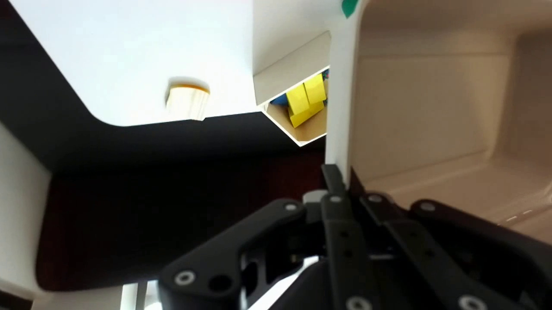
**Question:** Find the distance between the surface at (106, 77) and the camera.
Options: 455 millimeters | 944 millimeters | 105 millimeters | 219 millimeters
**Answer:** 455 millimeters

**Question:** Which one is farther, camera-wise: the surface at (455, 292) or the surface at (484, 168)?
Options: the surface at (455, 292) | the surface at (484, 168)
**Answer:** the surface at (484, 168)

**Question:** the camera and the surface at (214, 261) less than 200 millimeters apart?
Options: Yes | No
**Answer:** Yes

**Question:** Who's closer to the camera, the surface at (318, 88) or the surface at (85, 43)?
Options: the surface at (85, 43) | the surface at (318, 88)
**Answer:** the surface at (85, 43)

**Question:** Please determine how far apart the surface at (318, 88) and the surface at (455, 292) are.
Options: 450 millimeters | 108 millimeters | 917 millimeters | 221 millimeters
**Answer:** 450 millimeters

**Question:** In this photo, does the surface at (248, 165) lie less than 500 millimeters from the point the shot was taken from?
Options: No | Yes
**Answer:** No

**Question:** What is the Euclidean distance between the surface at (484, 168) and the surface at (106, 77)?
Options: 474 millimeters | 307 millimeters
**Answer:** 474 millimeters

